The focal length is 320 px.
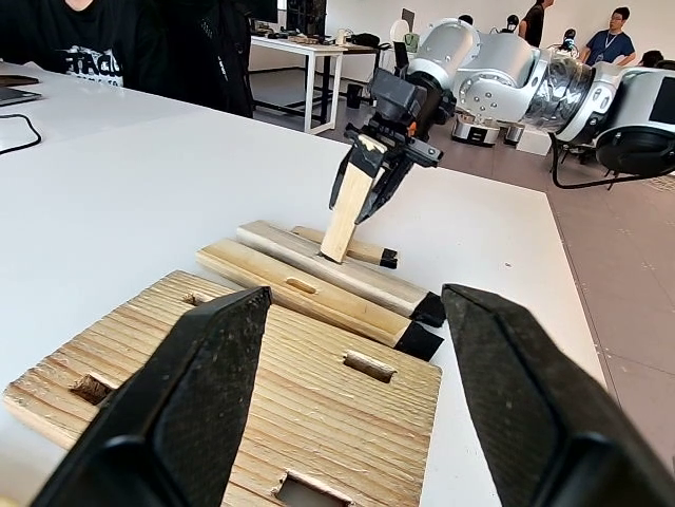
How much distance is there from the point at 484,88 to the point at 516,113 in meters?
0.040

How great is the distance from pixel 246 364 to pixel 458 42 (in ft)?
1.134

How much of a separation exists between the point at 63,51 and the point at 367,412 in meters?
1.190

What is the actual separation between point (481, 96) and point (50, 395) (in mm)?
393

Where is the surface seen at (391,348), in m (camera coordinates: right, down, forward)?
(0.036, 0.059, 0.253)

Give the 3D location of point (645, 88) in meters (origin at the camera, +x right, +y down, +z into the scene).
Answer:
(0.255, -0.158, 0.266)

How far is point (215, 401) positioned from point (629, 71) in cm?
41.2

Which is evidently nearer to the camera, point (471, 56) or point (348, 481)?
point (348, 481)

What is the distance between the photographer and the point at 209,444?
64 millimetres

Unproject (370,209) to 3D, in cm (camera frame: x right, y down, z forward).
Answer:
(2.3, -6.0, 29.9)

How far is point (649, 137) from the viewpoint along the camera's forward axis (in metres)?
0.268

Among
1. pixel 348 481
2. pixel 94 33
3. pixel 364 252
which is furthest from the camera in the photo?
pixel 94 33

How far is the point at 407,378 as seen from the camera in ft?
0.709

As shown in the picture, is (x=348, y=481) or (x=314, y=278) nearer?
(x=348, y=481)

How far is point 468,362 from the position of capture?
8.2cm

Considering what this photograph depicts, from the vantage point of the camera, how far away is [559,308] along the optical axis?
13.70 inches

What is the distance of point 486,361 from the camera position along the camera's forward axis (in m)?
0.072

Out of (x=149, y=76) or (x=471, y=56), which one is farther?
(x=149, y=76)

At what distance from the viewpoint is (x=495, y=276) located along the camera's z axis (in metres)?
0.380

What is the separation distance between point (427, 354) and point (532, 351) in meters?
0.202

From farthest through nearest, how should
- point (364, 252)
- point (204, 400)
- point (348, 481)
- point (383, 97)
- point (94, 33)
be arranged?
1. point (94, 33)
2. point (364, 252)
3. point (383, 97)
4. point (348, 481)
5. point (204, 400)

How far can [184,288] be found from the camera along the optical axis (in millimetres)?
250

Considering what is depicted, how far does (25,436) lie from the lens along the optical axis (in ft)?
0.590
